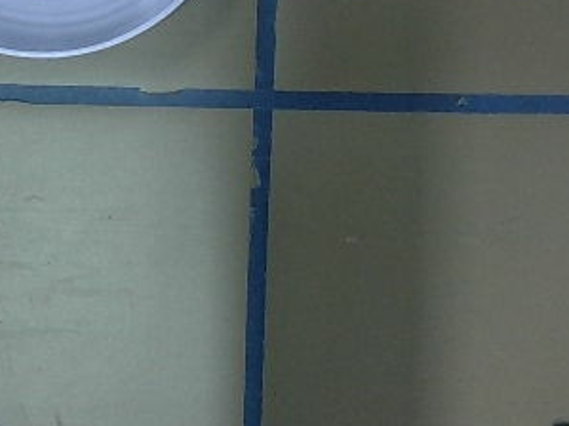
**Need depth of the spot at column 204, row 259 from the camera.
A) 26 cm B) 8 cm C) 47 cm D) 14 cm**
C

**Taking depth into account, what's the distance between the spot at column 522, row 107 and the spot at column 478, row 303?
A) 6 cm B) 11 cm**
B

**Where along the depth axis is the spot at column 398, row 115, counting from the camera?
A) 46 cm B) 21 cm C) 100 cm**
A

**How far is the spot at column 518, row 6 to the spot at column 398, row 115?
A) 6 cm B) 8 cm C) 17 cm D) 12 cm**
B

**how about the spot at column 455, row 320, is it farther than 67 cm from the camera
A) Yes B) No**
B

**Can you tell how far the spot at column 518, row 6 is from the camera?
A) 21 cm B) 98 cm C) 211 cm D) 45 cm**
D

